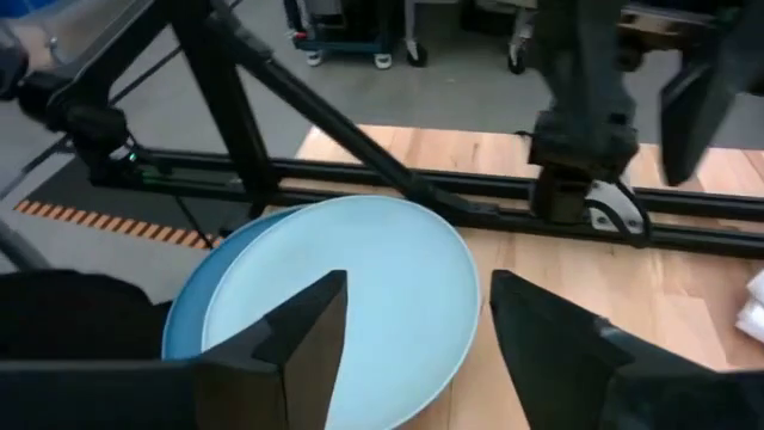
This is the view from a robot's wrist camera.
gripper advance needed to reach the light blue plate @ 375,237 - 0.295 m.
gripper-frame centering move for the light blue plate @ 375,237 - 0.021 m to the left / 0.114 m down.
